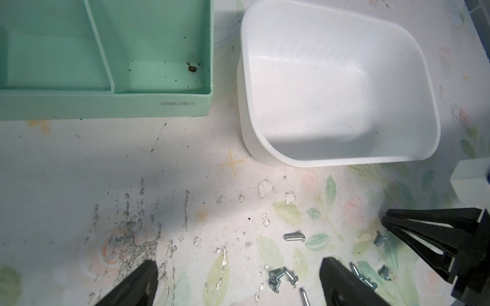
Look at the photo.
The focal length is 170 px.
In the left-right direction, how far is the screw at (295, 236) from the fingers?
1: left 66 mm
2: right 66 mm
2

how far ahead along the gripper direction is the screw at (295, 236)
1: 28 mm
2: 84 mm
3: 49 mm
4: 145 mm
2

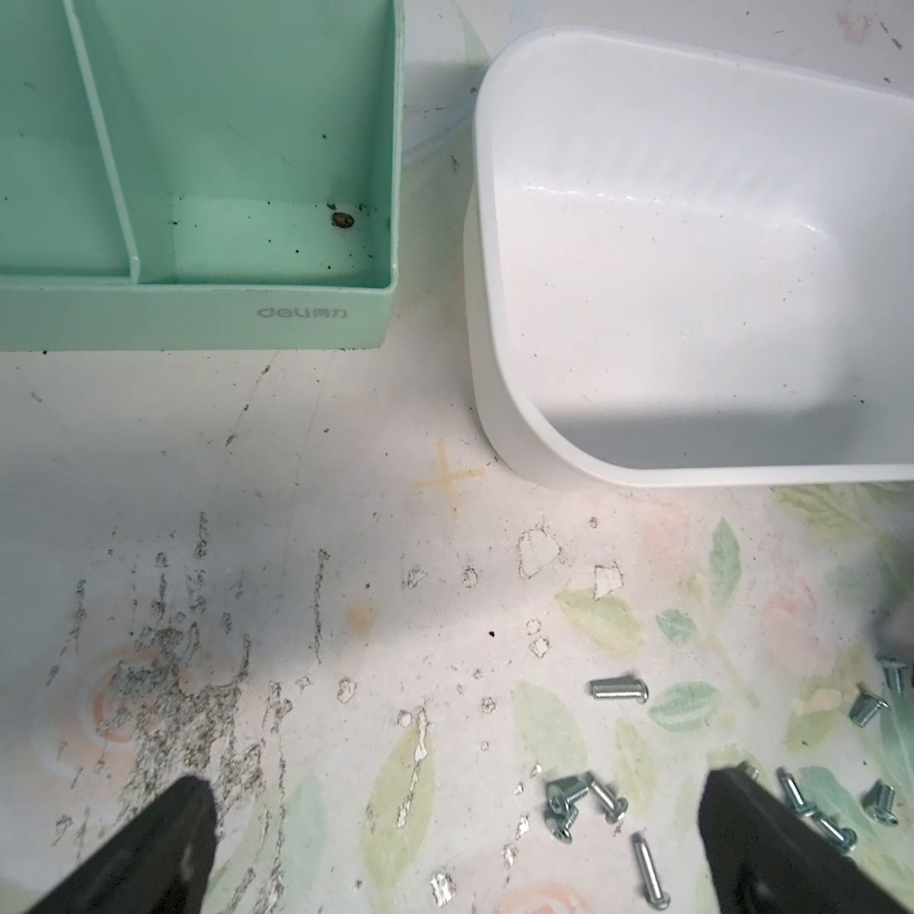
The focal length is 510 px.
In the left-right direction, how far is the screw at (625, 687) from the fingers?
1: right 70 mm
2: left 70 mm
1

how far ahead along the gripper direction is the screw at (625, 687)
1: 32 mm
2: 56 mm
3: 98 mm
3

